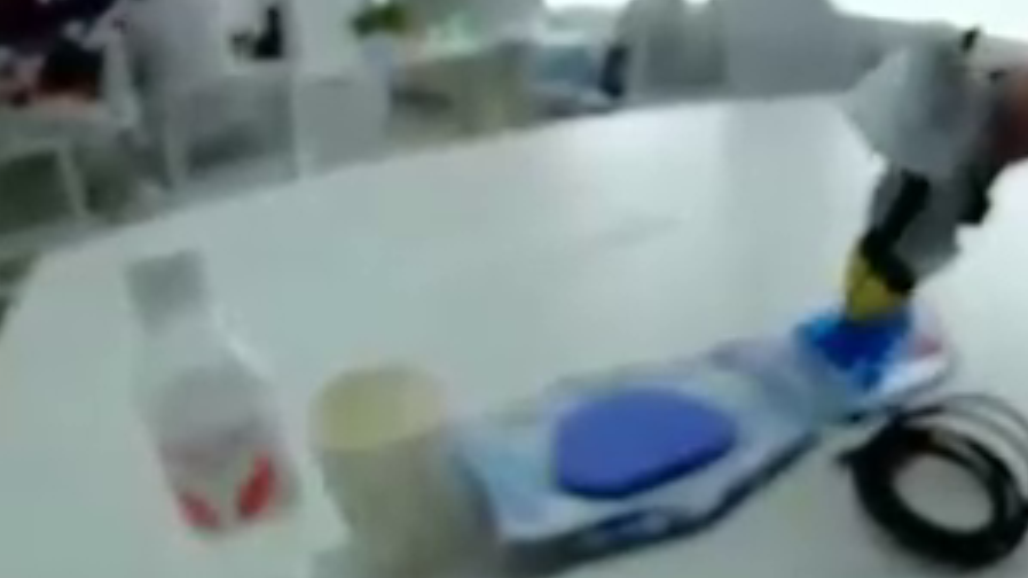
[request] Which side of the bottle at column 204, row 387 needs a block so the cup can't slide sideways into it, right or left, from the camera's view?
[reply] right
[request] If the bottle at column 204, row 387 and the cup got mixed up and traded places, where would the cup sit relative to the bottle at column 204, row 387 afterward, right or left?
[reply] left
